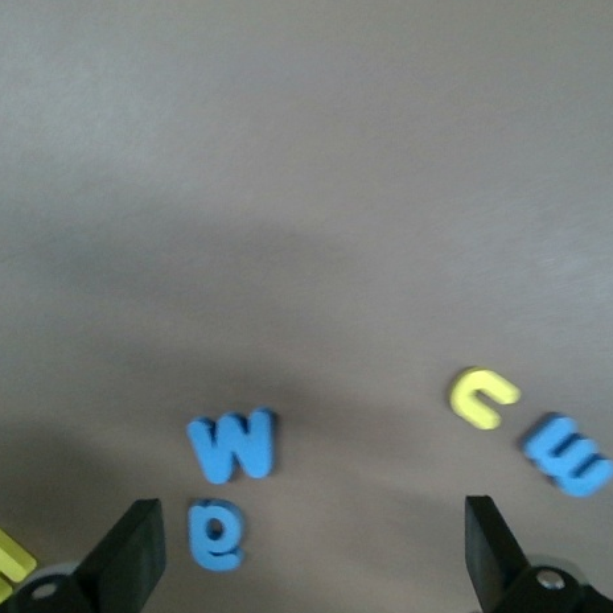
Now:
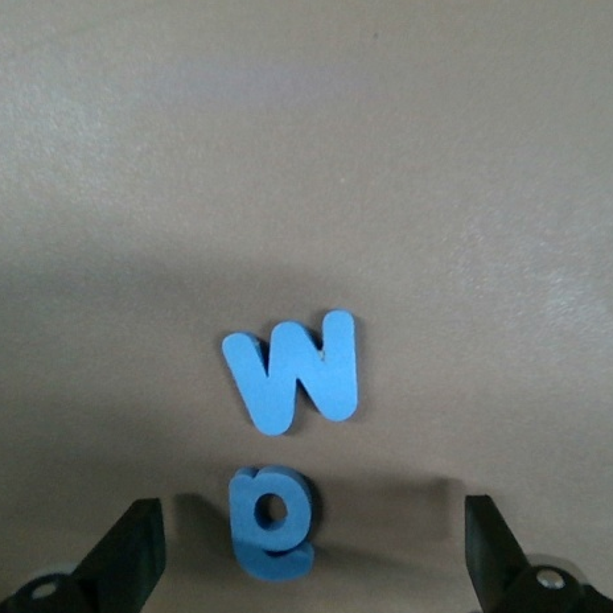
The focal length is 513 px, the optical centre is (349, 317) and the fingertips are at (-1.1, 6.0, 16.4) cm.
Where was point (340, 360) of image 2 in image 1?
[259, 441]
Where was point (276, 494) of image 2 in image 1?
[218, 519]
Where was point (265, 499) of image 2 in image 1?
[211, 521]
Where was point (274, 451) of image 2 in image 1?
[218, 493]
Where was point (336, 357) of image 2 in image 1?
[257, 439]
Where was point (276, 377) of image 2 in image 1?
[219, 449]
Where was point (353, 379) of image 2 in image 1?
[268, 453]
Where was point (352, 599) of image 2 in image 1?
[265, 584]
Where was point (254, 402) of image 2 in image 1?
[205, 463]
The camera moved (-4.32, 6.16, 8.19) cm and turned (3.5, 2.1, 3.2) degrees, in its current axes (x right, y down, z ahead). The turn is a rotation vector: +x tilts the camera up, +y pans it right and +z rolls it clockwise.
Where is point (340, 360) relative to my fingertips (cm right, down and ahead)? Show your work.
Match in image 1: (259, 441)
Lens distortion: small
With the camera's turn undone = (259, 441) rotated by (-3.5, -2.1, -3.2) degrees = (246, 481)
Parallax in y = 481 - 360 = 121 px
Pixels from centre = 481 - 317 = 164 px
Depth = (focal length * move down - pixels from centre * move ahead) / parallax = (513 * 6.16 - 164 * 8.19) / 121 = (3160.08 - 1343.16) / 121 = 1816.92 / 121 = 15.0 cm
Right of the camera = (x - centre x) * depth / focal length = (340 - 349) * 15.0 / 513 = -0.3 cm
Down from the camera = (y - centre y) * depth / focal length = (360 - 317) * 15.0 / 513 = 1.3 cm
Offset = (right, down, depth) - fingertips = (-0.3, 1.3, 15.0) - (-1.1, 6.0, 16.4) = (0.8, -4.7, -1.4) cm
Would closing now pinch that exact spot? no
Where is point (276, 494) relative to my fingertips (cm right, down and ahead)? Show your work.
Match in image 1: (218, 519)
Lens distortion: small
With the camera's turn undone = (218, 519) rotated by (-3.5, -2.1, -3.2) degrees = (207, 566)
Parallax in y = 566 - 494 = 72 px
Pixels from centre = 566 - 317 = 249 px
Depth = (focal length * move down - pixels from centre * move ahead) / parallax = (513 * 6.16 - 249 * 8.19) / 72 = (3160.08 - 2039.31) / 72 = 1120.77 / 72 = 15.6 cm
Right of the camera = (x - centre x) * depth / focal length = (276 - 349) * 15.6 / 513 = -2.2 cm
Down from the camera = (y - centre y) * depth / focal length = (494 - 317) * 15.6 / 513 = 5.4 cm
Offset = (right, down, depth) - fingertips = (-2.2, 5.4, 15.6) - (-1.1, 6.0, 16.4) = (-1.1, -0.6, -0.8) cm
Would closing now pinch that exact spot? yes
